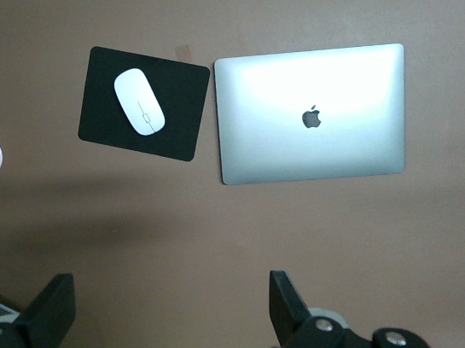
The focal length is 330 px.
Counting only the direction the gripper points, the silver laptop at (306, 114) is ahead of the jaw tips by 38.8 cm.
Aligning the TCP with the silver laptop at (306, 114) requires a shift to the right.
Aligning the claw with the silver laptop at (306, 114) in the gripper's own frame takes 19.4 cm to the right and 9.4 cm up.
